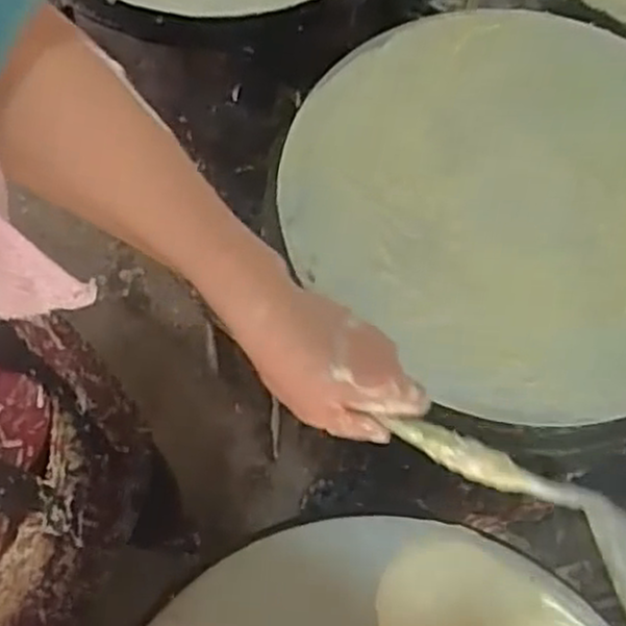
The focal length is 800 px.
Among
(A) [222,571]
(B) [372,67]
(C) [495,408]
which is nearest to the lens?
(A) [222,571]

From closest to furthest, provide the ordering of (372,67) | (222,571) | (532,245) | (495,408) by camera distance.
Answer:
(222,571) → (495,408) → (532,245) → (372,67)

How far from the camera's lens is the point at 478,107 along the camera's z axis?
70.5 centimetres

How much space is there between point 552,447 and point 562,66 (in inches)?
13.76

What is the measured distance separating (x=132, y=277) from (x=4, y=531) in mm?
1064

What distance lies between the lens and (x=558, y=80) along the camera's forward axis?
2.392 ft

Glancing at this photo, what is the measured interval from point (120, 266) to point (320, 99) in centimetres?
89.7

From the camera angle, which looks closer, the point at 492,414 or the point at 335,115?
the point at 492,414

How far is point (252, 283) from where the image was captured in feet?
1.448

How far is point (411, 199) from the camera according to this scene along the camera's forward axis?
667 millimetres

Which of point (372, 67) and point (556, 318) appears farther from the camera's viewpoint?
point (372, 67)

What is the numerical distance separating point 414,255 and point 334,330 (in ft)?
0.694

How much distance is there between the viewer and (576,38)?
76.0 cm

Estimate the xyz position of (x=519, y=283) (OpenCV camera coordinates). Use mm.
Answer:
(161, -22, 633)

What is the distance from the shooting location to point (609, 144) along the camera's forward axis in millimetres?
703

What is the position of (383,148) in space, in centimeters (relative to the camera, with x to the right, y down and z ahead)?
(5.9, -13.7, 68.8)

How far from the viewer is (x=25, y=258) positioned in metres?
0.320

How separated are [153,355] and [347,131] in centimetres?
88.5

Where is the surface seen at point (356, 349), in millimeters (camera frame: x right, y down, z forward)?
(24, 21, 452)

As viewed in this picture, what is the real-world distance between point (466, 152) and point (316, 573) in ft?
1.212

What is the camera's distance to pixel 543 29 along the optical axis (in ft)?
2.478

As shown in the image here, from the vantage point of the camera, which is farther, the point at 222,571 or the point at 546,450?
the point at 546,450

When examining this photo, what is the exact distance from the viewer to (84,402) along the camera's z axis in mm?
623
